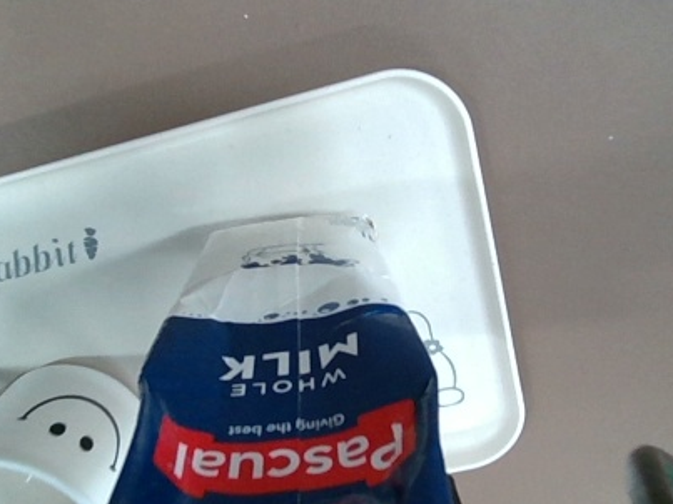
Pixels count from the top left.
how far away is pixel (35, 251) from the camera in this shot
(Unit: inches)
Answer:
12.9
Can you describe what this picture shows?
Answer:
A blue and white Pascual whole milk carton appears upside down over a white tray, next to a white item with a smiley face, on a plain brownish surface.
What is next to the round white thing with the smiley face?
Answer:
A milk carton
Which sits closer to the camera, pixel (533, 257) or the milk near (288, 449), in this frame?
Answer:
milk near (288, 449)
Between pixel (251, 49) and pixel (202, 284), which is nearer the lens?
Answer:
pixel (202, 284)
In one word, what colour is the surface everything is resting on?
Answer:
Brown
Say how far the milk near (288, 449) is from pixel (251, 49). (Unit: inches)
Answer:
8.3
